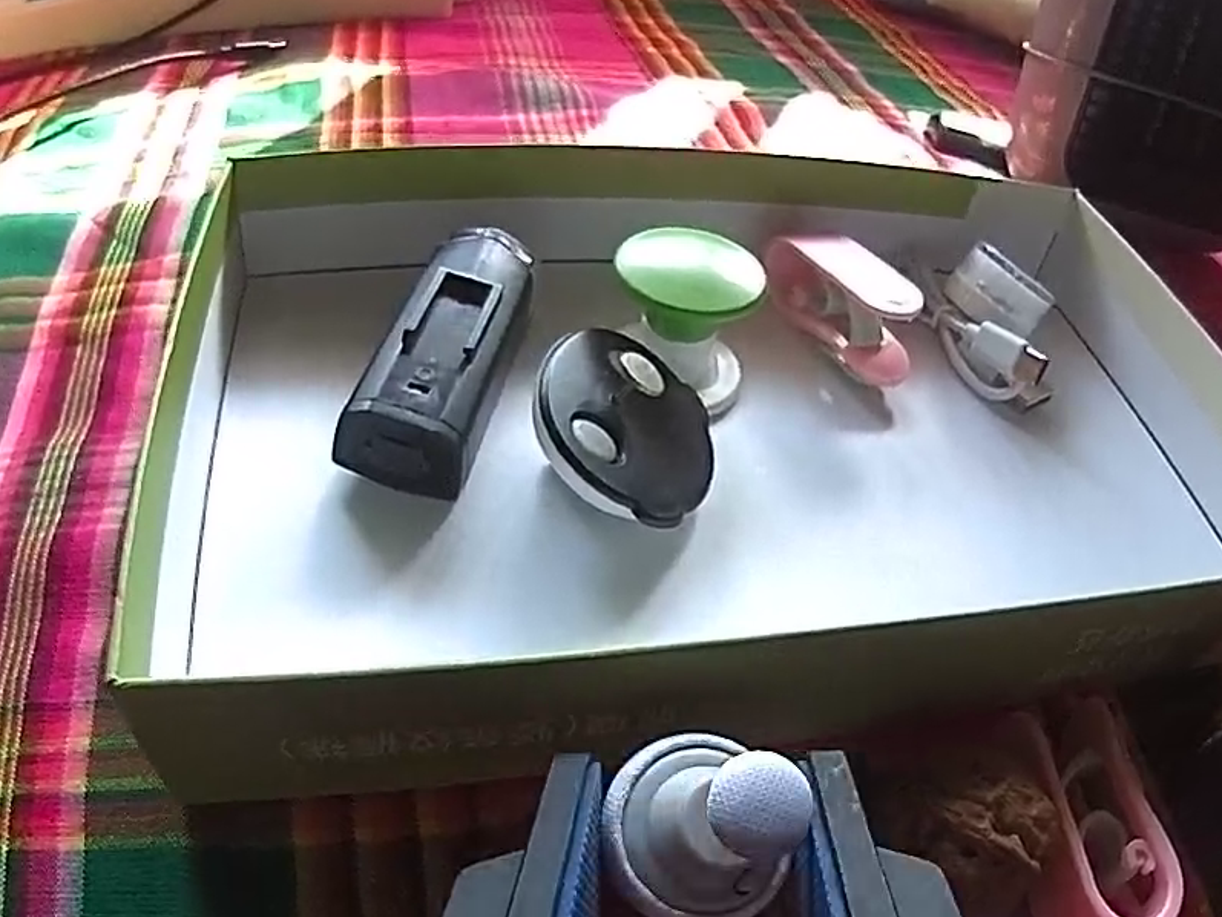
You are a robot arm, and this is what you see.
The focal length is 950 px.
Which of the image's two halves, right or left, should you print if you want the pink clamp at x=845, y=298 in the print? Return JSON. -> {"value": "right"}
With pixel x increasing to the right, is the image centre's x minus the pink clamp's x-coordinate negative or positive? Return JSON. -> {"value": "negative"}
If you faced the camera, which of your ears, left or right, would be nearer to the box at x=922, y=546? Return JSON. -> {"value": "left"}
